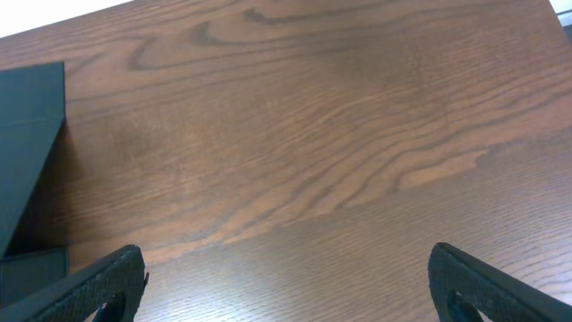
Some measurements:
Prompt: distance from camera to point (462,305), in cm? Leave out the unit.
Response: 8

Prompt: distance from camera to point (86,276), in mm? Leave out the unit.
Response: 73

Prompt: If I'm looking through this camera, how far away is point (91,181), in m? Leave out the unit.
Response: 0.36

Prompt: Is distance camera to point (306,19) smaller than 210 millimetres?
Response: no

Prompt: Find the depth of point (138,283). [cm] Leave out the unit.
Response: 9

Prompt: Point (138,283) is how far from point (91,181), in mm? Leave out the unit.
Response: 331

